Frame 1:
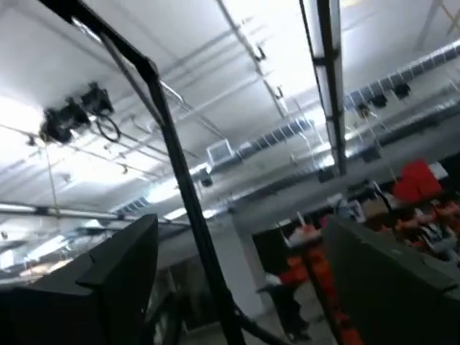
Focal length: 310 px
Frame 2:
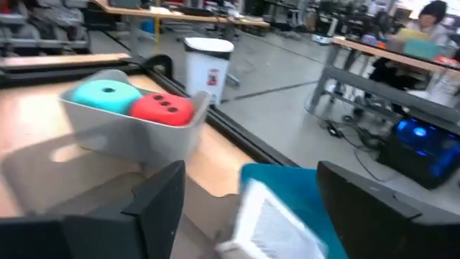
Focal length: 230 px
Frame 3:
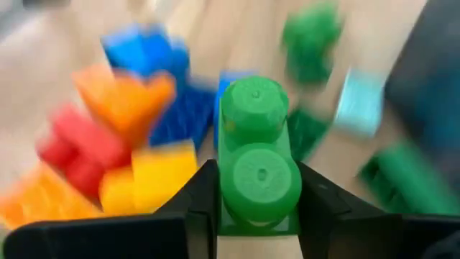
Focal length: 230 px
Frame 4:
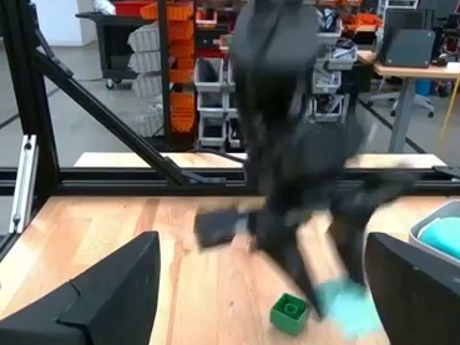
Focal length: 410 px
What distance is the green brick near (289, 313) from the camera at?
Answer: Around 0.41 meters.
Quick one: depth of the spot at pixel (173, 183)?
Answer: 0.68 meters from the camera.
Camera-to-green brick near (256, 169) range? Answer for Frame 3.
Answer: It's roughly 0.07 meters from the lens.
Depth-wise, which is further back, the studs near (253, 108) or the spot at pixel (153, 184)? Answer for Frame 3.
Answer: I'd go with the spot at pixel (153, 184).
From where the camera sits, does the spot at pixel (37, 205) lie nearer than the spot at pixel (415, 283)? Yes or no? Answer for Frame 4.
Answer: no
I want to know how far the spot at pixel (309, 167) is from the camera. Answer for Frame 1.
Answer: I'd estimate 4.56 meters.
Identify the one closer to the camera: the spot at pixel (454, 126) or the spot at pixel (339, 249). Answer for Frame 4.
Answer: The spot at pixel (339, 249) is closer.
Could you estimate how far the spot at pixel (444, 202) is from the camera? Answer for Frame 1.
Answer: The spot at pixel (444, 202) sits about 2.08 meters away.
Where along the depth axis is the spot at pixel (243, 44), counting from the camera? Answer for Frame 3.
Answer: The depth is 0.28 meters.
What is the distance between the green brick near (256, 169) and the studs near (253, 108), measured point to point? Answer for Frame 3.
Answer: About 0.02 meters, straight-line.
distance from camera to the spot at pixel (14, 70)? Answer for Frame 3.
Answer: About 0.24 meters.
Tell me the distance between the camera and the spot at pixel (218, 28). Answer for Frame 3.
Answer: 0.30 meters.
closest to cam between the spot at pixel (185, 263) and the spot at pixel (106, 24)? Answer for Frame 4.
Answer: It looks like the spot at pixel (185, 263) is nearer.
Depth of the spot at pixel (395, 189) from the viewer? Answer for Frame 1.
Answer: About 2.21 meters.
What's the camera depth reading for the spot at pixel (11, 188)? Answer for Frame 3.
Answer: It's about 0.16 meters away.
